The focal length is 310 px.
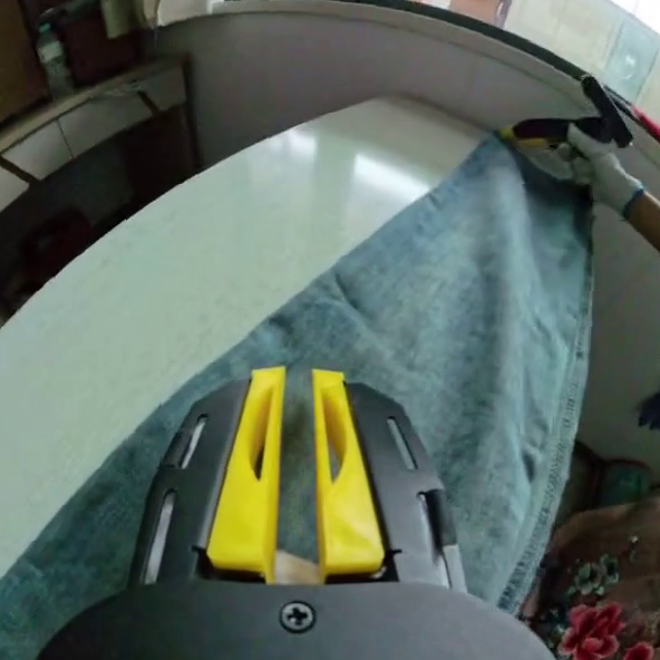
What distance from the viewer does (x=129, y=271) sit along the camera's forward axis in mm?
221

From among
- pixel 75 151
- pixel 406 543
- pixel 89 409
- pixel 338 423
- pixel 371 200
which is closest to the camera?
pixel 406 543

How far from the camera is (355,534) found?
60mm

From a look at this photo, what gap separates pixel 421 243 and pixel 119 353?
26.0cm

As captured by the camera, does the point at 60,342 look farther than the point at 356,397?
Yes

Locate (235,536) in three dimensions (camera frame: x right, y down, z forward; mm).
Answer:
(-21, 46, 57)

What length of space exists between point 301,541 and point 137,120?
1143 millimetres

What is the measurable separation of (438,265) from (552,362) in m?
0.127

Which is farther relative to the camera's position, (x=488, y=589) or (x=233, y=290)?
(x=233, y=290)

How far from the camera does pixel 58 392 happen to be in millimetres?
157

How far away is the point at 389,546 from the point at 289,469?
106mm

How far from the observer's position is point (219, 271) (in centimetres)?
23.1

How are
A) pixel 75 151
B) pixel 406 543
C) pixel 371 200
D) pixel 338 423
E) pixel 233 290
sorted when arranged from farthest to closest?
1. pixel 75 151
2. pixel 371 200
3. pixel 233 290
4. pixel 338 423
5. pixel 406 543

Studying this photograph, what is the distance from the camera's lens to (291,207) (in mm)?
289

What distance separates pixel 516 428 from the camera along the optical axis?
0.606 feet

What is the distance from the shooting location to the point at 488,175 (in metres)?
0.397

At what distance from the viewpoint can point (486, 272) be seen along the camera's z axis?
10.58 inches

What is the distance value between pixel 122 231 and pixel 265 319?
0.177 meters

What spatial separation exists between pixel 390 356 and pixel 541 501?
0.467 ft

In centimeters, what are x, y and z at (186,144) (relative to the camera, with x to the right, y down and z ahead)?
(-50.8, -70.1, 97.9)

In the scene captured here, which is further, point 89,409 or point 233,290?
point 233,290

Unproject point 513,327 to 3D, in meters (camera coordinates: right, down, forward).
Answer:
(0.152, -0.006, 0.236)

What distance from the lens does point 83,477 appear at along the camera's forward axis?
0.132 metres
